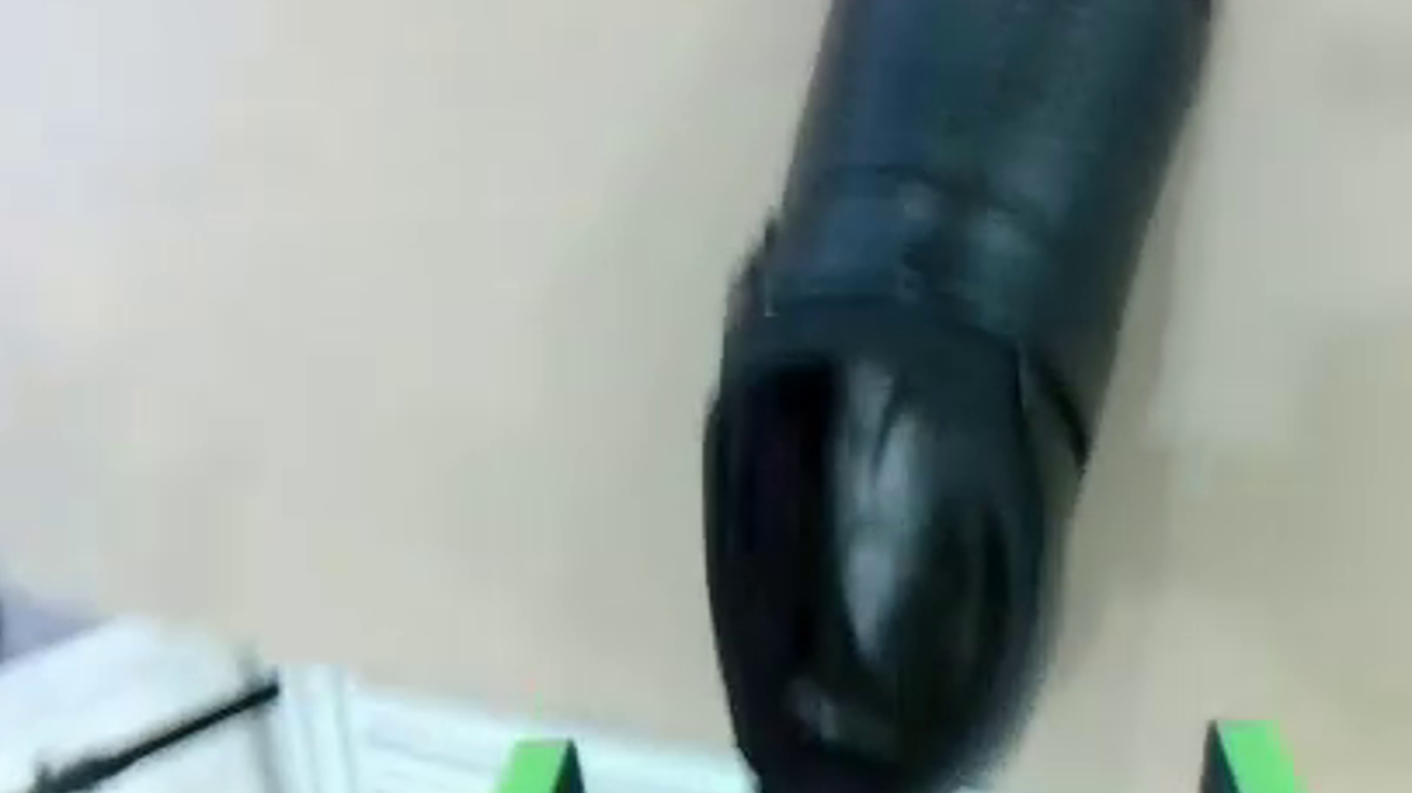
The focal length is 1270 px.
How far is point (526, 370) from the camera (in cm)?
36.0
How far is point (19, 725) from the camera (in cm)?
138.2
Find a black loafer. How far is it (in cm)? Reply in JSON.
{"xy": [926, 314], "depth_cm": 21.7}
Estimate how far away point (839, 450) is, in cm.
21.5
